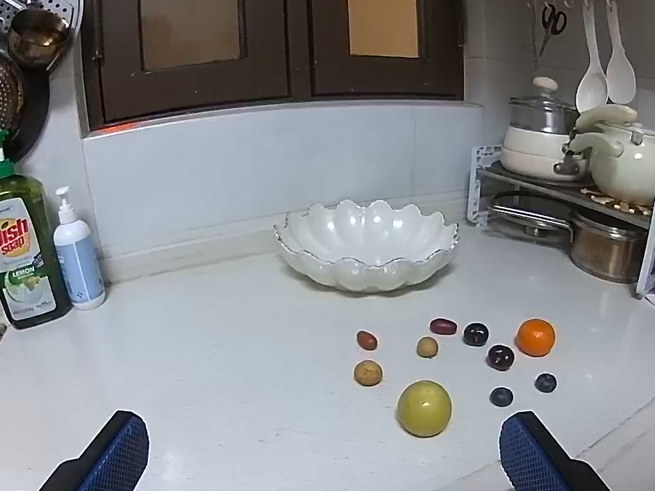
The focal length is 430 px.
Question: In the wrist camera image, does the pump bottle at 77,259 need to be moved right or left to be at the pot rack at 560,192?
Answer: Right.

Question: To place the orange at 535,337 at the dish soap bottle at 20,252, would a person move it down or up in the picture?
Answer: Up.

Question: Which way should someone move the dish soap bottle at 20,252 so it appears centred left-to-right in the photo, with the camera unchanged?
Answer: Right.

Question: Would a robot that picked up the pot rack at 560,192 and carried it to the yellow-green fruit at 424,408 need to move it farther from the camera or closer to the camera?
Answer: Closer.

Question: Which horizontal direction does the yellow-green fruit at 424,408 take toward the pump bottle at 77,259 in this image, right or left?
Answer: Left.

